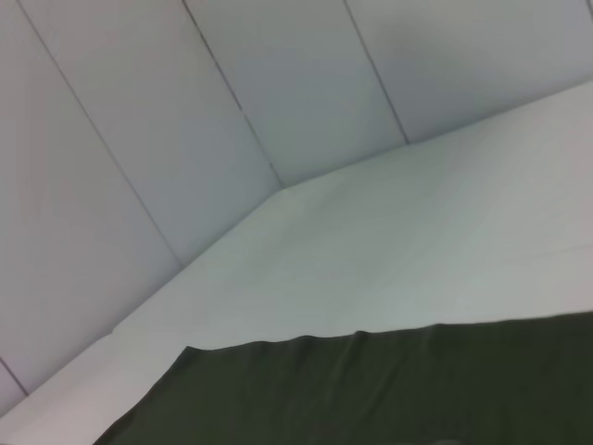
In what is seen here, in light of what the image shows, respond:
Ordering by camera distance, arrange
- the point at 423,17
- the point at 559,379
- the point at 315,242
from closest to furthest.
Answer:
1. the point at 559,379
2. the point at 315,242
3. the point at 423,17

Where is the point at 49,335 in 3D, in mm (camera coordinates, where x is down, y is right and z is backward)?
(187, -428, -962)

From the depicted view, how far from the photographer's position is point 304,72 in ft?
4.075

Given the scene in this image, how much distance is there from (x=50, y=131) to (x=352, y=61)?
60.2cm

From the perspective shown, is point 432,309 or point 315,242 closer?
point 432,309

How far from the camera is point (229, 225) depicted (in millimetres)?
1311

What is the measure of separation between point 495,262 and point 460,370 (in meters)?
0.164

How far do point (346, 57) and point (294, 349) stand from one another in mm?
764

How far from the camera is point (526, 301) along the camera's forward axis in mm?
461

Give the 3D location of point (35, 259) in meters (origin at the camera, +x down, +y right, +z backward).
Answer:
(0.058, -0.454, -0.967)

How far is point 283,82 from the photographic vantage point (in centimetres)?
128.7

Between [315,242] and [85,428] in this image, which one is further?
[315,242]

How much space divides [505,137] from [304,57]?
50.0cm

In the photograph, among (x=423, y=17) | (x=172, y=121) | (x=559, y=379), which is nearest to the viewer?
(x=559, y=379)

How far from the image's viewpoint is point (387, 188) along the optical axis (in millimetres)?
980

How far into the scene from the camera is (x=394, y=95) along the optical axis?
1.158 meters

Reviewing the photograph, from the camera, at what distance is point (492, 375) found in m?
0.394

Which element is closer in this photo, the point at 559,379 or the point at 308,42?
the point at 559,379

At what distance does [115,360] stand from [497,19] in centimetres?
85.0

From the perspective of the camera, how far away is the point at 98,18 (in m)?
1.140

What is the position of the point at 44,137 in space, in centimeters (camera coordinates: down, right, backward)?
(-15.7, -46.2, -101.5)

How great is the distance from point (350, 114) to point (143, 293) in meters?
0.579

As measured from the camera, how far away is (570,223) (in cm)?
54.8
